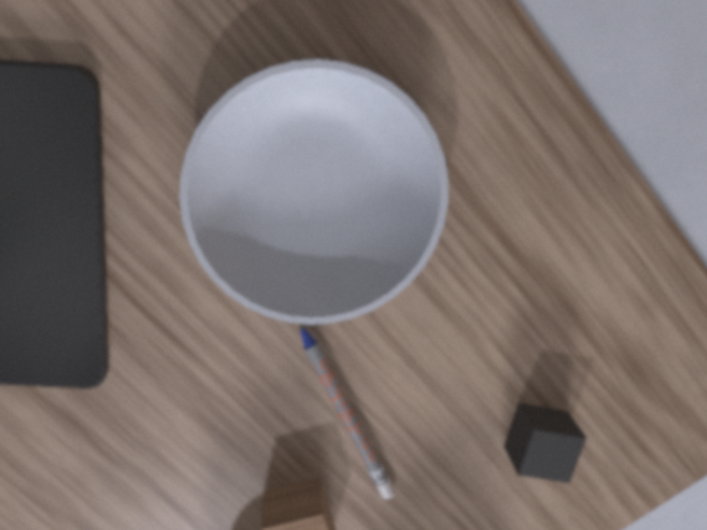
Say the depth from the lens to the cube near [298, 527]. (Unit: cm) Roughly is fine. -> Around 34 centimeters
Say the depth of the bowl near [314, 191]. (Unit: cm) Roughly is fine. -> Around 31 centimeters
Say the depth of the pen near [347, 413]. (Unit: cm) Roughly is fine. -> Around 34 centimeters
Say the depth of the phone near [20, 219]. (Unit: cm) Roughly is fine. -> Around 30 centimeters
